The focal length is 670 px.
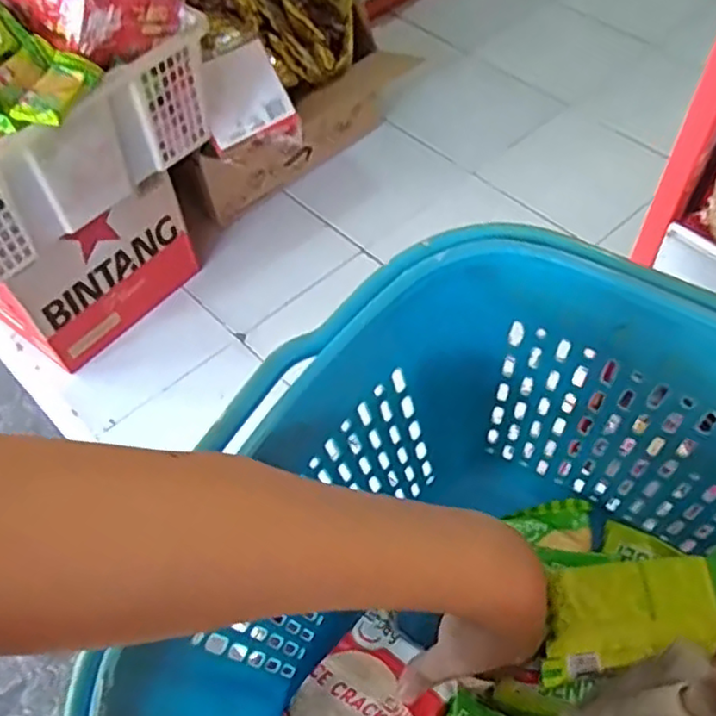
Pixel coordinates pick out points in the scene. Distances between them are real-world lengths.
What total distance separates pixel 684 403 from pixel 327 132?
1.28 metres

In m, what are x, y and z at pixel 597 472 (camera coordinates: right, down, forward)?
(0.135, 0.067, 0.373)

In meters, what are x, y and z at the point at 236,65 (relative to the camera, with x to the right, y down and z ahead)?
(-0.186, -0.431, 1.120)

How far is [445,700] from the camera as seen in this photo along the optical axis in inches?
12.68

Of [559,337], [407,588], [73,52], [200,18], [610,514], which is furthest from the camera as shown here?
[200,18]

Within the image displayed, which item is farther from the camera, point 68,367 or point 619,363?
point 68,367

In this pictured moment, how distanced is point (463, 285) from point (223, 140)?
3.145 feet

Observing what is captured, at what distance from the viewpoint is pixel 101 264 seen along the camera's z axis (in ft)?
3.73

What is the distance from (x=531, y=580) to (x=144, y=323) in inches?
45.49

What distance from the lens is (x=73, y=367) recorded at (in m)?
1.18

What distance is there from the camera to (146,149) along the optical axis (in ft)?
3.29

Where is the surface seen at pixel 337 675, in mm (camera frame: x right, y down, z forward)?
(-12, 181, 352)

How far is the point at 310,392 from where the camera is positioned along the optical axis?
10.54 inches

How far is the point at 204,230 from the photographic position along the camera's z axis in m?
1.34

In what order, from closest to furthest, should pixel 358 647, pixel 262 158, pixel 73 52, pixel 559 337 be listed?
pixel 559 337, pixel 358 647, pixel 73 52, pixel 262 158

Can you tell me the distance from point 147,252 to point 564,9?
1.27 m

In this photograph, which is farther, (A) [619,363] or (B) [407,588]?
(A) [619,363]

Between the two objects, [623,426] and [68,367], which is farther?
[68,367]

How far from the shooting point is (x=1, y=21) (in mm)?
900

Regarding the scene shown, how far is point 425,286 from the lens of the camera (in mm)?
283

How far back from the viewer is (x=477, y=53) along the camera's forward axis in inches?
72.36

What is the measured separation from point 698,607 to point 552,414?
0.12 metres

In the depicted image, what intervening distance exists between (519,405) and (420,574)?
166 mm
